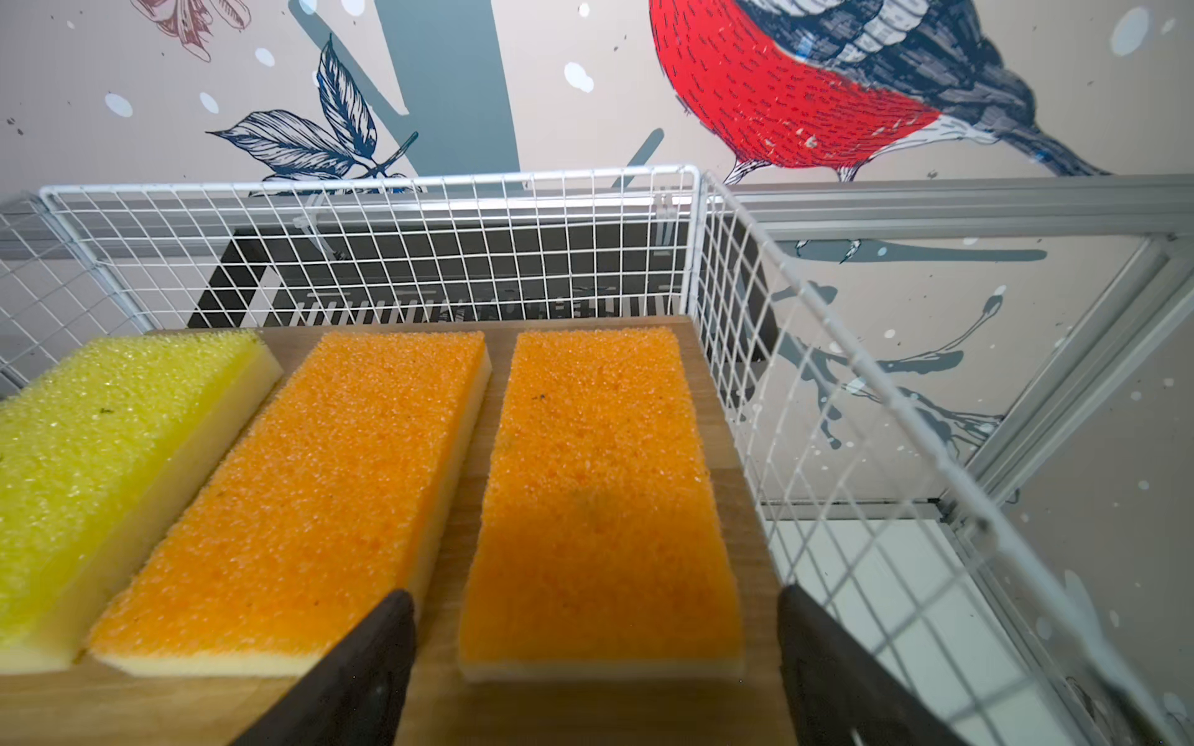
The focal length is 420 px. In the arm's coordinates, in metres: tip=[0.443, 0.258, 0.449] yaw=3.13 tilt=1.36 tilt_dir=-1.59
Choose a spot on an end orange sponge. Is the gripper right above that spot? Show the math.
End orange sponge: pixel (601, 504)
Where the gripper would land: (591, 621)
Error right in the picture: about 0.003 m
Error up in the picture: about 0.029 m
Picture right, in the arm's axes = (cos(yaw), sin(yaw)) = (cos(3.13), sin(3.13)) = (-1.000, 0.012)
Picture up, in the arm's axes = (-sin(yaw), cos(yaw)) = (-0.012, -1.000)
Move = error right * picture right + error up * picture up = 0.003 * (-1.000, 0.012) + 0.029 * (-0.012, -1.000) = (-0.003, -0.029) m
New position = tip + move = (0.443, 0.258) + (-0.003, -0.029) = (0.440, 0.229) m
Distance to move = sqrt((-0.003)^2 + (-0.029)^2) = 0.029 m
Lined up (within 0.02 m)? 0.029 >= 0.02, so no
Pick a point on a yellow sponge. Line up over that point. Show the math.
Yellow sponge: pixel (109, 439)
Where the gripper would land: (591, 621)
Error right in the picture: about -0.159 m
Error up in the picture: about 0.054 m
Picture right, in the arm's axes = (cos(yaw), sin(yaw)) = (cos(3.13), sin(3.13)) = (-1.000, 0.012)
Picture up, in the arm's axes = (-sin(yaw), cos(yaw)) = (-0.012, -1.000)
Move = error right * picture right + error up * picture up = -0.159 * (-1.000, 0.012) + 0.054 * (-0.012, -1.000) = (0.158, -0.056) m
New position = tip + move = (0.443, 0.258) + (0.158, -0.056) = (0.601, 0.202) m
Distance to move = sqrt(0.158^2 + (-0.056)^2) = 0.168 m
Lined up before moving (within 0.02 m)? 0.168 >= 0.02, so no
